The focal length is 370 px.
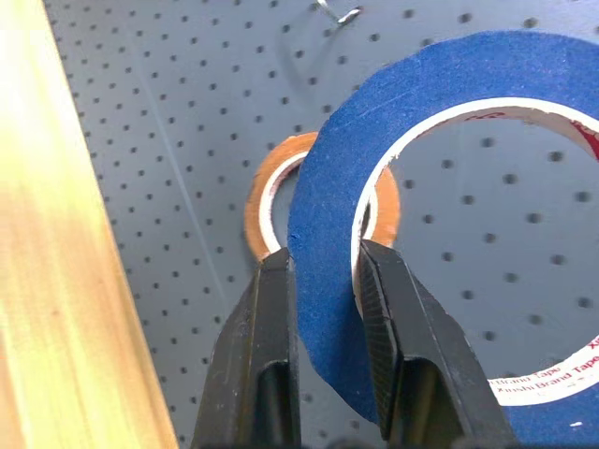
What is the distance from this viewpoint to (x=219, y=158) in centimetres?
27.4

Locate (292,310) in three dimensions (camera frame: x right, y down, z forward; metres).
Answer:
(-0.001, 0.018, 0.080)

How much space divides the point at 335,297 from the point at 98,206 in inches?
11.71

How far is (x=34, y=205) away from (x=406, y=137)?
0.30 meters

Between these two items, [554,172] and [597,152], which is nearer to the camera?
[597,152]

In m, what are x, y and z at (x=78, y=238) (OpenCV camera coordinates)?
(-0.178, 0.012, 0.300)

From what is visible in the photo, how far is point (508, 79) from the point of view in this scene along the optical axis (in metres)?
0.10

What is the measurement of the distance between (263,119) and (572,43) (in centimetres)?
19.3

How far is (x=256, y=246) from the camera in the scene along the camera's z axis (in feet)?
0.81

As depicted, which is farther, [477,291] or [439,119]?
[477,291]

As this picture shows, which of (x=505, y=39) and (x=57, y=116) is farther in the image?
(x=57, y=116)

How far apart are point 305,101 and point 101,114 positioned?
203 mm

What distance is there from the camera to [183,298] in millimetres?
286

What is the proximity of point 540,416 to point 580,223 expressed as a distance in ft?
0.45

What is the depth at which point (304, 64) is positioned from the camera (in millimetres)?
247

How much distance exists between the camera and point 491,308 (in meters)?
0.20

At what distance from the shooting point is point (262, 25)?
0.856 ft

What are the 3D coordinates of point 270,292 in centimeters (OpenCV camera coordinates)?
(-0.5, 1.5, 8.1)

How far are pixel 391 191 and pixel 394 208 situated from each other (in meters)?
0.01

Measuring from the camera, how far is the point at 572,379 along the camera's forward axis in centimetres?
9.2

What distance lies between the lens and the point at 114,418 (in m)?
0.26

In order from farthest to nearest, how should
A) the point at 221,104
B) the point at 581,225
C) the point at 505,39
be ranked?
the point at 221,104 > the point at 581,225 > the point at 505,39

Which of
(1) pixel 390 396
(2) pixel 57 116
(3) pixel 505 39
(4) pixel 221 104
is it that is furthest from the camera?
(2) pixel 57 116
